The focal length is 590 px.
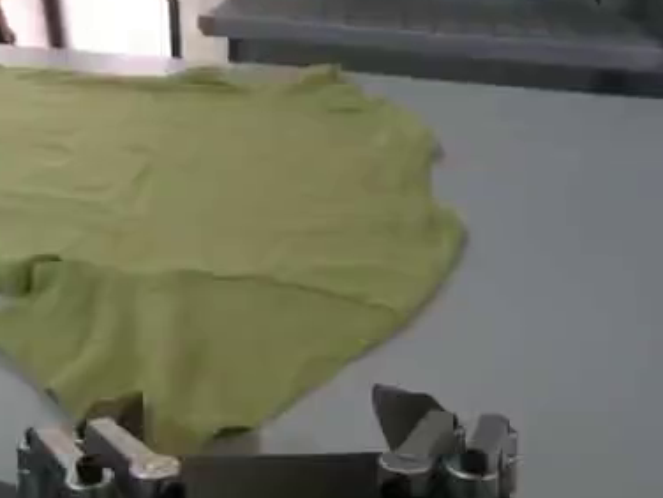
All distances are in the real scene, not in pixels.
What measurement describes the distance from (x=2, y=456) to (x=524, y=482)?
20.9 centimetres

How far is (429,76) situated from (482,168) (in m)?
1.091

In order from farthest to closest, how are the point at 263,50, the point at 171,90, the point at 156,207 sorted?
the point at 263,50 > the point at 171,90 > the point at 156,207

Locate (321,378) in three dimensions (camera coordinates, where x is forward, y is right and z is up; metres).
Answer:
(0.272, -0.005, -0.060)

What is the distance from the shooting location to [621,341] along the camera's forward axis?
0.321 m

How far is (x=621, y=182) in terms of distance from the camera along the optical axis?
0.490m

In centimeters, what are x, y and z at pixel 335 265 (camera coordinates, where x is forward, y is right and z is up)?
(35.1, 0.2, -1.0)

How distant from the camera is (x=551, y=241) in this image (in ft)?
1.320

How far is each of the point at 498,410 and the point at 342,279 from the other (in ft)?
0.364

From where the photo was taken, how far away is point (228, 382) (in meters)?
0.261

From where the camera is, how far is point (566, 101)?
2.154 ft

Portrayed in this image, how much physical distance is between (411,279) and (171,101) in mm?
348

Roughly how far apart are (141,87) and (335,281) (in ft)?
1.254

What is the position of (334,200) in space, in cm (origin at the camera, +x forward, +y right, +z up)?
(42.2, 0.1, 3.4)

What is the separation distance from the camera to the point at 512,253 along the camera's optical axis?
15.15 inches

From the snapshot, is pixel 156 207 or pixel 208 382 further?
pixel 156 207

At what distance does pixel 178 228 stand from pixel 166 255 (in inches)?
1.28

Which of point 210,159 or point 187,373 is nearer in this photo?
point 187,373

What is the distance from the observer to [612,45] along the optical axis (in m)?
1.179

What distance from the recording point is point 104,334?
0.903ft

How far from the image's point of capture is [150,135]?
0.501 metres

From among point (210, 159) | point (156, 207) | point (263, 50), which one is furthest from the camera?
point (263, 50)
